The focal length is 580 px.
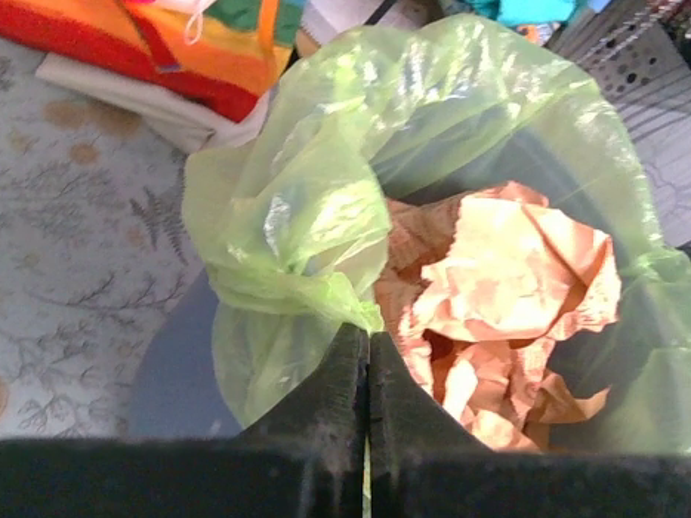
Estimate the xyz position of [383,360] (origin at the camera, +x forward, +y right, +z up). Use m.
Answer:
(0.115, 0.008, -0.020)

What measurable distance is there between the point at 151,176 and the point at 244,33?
8.23 inches

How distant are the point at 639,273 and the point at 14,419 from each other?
364 mm

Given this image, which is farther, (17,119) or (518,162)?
(17,119)

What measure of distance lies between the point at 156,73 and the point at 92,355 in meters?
0.244

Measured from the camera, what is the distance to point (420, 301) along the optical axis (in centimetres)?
19.5

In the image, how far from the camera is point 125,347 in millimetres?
412

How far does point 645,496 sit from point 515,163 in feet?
0.767

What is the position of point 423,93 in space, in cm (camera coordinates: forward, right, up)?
(21.0, 2.9, 6.0)

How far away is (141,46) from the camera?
0.495 metres

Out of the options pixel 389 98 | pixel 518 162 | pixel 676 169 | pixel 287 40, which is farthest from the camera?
pixel 676 169

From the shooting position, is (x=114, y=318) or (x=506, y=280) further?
(x=114, y=318)

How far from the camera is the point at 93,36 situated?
0.474m

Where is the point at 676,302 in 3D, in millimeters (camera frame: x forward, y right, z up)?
(241, 144, -19)

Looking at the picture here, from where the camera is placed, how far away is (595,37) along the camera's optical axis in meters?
0.914

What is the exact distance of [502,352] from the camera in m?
0.225

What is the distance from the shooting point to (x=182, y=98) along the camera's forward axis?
0.509 metres

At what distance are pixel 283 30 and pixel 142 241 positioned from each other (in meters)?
0.314

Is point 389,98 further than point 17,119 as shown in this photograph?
No

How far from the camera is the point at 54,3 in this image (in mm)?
461

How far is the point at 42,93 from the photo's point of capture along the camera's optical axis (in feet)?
1.565

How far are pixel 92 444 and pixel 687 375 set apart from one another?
24.9 cm

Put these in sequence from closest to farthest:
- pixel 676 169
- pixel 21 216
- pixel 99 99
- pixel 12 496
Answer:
pixel 12 496, pixel 21 216, pixel 99 99, pixel 676 169
